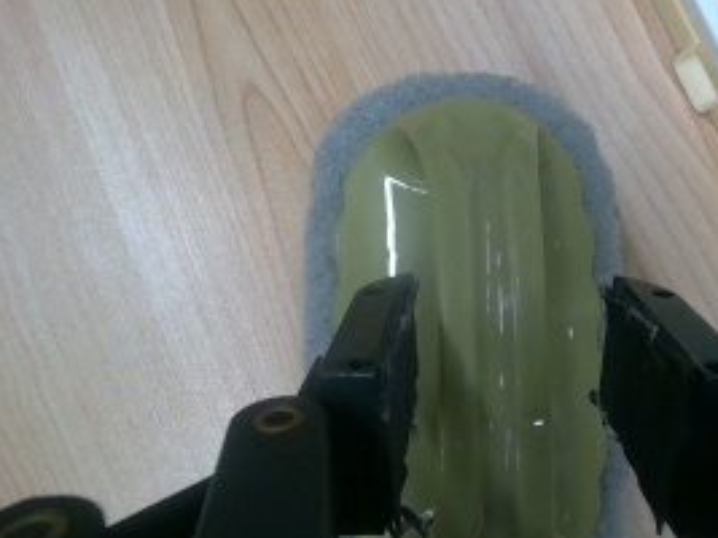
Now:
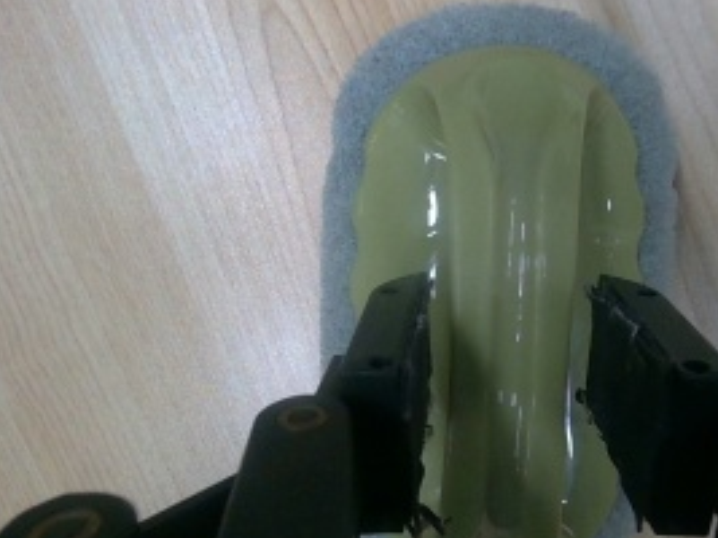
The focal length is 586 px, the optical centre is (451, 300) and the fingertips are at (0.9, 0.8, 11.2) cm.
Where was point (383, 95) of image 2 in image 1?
[357, 146]
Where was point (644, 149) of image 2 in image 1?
[587, 184]
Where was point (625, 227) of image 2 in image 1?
[578, 245]
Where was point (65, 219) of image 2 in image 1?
[43, 280]
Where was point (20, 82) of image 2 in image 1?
[9, 157]
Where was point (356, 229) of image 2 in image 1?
[336, 265]
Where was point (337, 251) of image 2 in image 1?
[318, 286]
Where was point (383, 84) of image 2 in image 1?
[357, 138]
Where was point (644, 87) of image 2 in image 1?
[579, 134]
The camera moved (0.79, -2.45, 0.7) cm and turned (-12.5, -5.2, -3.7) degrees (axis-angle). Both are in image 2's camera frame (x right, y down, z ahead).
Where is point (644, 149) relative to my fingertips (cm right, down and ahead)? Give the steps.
In image 1: (587, 184)
Lens distortion: small
Corrected for the turn = (587, 184) rotated by (12.5, 5.2, 3.7) degrees = (669, 50)
Parallax in y = 50 - 149 = -99 px
Pixels from centre = 50 - 300 = -250 px
Depth = (focal length * move down - pixels from centre * move ahead) / parallax = (586 * (-2.45) - (-250) * 0.7) / (-99) = (-1435.7 - (-175)) / (-99) = -1260.7 / (-99) = 12.7 cm
Right of the camera = (x - centre x) * depth / focal length = (644 - 451) * 12.7 / 586 = 4.2 cm
Down from the camera = (y - centre y) * depth / focal length = (149 - 300) * 12.7 / 586 = -3.3 cm
From the fingertips = (right, down, depth) - fingertips = (4.2, -3.3, 12.7) - (0.9, 0.8, 11.2) = (3.3, -4.1, 1.5) cm
Between the fingers? no
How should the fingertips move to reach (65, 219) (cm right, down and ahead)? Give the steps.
In image 1: (43, 280)
Lens distortion: small
Corrected for the turn = (43, 280) rotated by (12.5, 5.2, 3.7) degrees = (111, 129)
Parallax in y = 129 - 219 = -90 px
Pixels from centre = 129 - 300 = -171 px
Depth = (focal length * move down - pixels from centre * move ahead) / parallax = (586 * (-2.45) - (-171) * 0.7) / (-90) = (-1435.7 - (-119.7)) / (-90) = -1316 / (-90) = 14.6 cm
Right of the camera = (x - centre x) * depth / focal length = (65 - 451) * 14.6 / 586 = -9.6 cm
Down from the camera = (y - centre y) * depth / focal length = (219 - 300) * 14.6 / 586 = -2.0 cm
From the fingertips = (right, down, depth) - fingertips = (-9.6, -2.0, 14.6) - (0.9, 0.8, 11.2) = (-10.5, -2.8, 3.4) cm
Between the fingers? no
